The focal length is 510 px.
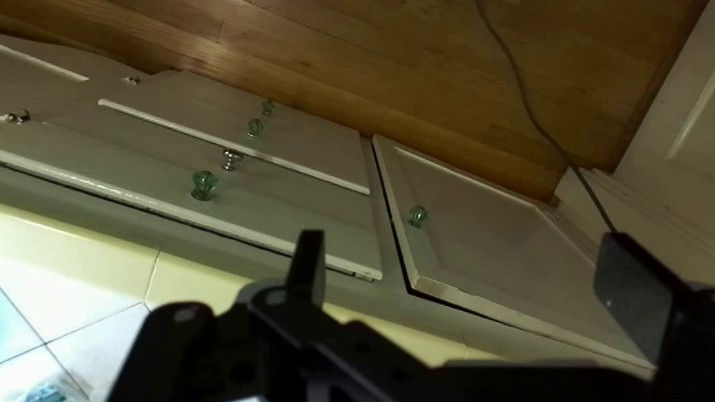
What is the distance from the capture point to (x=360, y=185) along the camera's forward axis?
864 millimetres

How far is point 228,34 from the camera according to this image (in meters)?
1.217

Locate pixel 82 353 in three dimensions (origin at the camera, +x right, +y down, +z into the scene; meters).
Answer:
(-0.264, 0.146, 0.492)

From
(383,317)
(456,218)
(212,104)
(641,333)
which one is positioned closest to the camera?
(641,333)

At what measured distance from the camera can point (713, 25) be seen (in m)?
1.200

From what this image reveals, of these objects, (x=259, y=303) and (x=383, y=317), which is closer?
(x=259, y=303)

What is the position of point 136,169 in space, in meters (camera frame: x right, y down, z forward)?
(-0.261, -0.038, 0.602)

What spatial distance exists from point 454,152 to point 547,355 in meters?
0.842

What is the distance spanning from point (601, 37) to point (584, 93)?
0.461 feet

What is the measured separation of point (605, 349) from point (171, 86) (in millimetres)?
897

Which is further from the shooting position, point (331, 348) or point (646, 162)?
point (646, 162)

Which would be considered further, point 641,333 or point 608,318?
point 608,318

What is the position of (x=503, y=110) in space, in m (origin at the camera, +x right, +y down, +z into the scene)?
(0.380, -0.236, 1.313)

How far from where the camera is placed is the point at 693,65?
1.226m

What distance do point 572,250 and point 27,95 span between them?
96.5 cm

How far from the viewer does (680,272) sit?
101.2cm

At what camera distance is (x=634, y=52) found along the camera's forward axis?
4.193 ft

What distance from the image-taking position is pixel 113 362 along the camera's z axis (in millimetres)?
497

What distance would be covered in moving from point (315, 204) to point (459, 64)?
2.392 ft

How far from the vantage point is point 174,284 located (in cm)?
46.5

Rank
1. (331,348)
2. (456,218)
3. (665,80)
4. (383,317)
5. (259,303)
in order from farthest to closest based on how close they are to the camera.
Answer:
(665,80) > (456,218) > (383,317) > (259,303) > (331,348)

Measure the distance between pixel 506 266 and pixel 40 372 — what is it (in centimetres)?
58.6

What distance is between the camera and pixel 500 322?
600 mm
